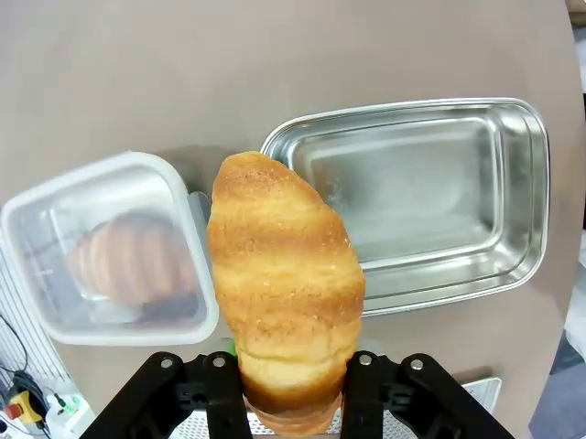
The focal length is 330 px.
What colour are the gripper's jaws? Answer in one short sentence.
The gripper's jaws are black.
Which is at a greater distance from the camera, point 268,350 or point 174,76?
point 174,76
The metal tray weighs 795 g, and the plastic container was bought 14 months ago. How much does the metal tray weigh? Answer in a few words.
795 g
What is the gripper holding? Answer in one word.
Croissant
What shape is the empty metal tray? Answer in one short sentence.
The metal tray is a rectangle with rounded corners.
